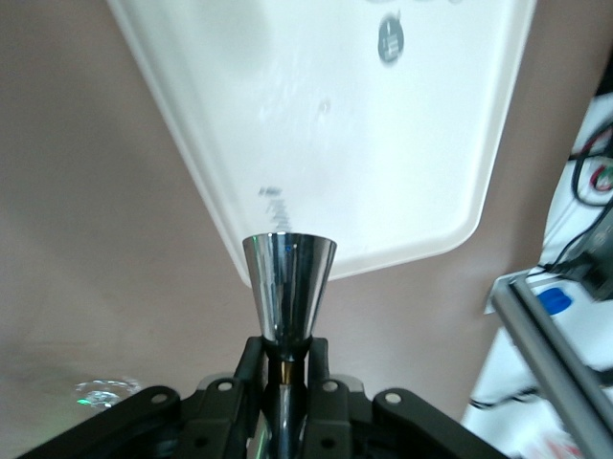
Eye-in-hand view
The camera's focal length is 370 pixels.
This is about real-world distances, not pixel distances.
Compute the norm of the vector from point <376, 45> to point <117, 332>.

around 0.364 m

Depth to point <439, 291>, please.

around 0.433 m

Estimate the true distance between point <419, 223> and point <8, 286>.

around 0.363 m

